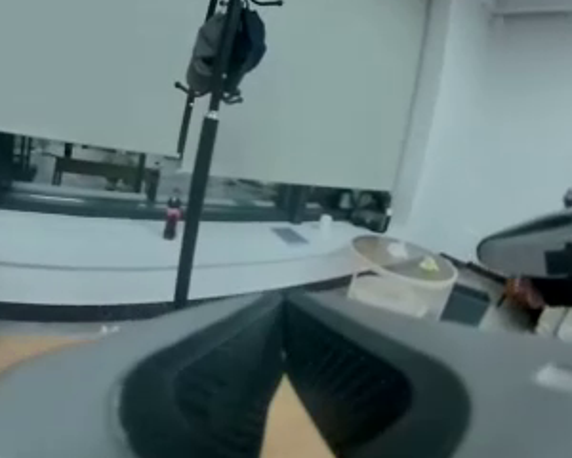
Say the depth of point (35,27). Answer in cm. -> 69 cm
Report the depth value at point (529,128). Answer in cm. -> 214 cm
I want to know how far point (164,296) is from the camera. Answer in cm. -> 128 cm
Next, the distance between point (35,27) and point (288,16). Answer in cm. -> 120 cm
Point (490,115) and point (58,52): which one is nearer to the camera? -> Point (58,52)
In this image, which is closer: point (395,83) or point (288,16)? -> Point (288,16)
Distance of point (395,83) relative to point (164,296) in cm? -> 201 cm
